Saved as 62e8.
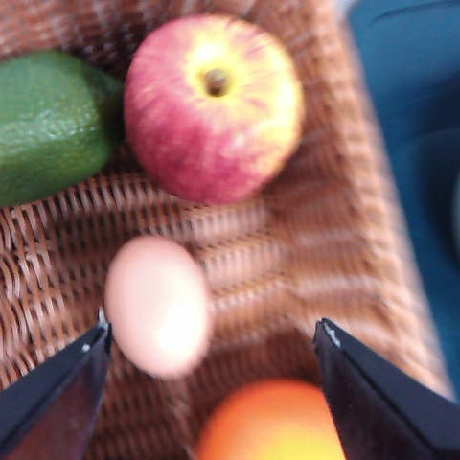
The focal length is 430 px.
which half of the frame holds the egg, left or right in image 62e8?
left
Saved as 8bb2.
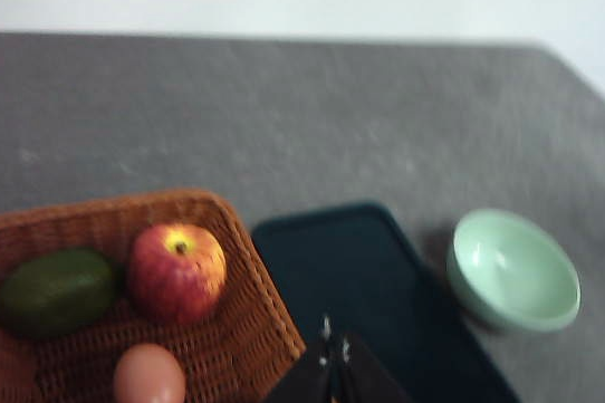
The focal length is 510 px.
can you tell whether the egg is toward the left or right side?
left
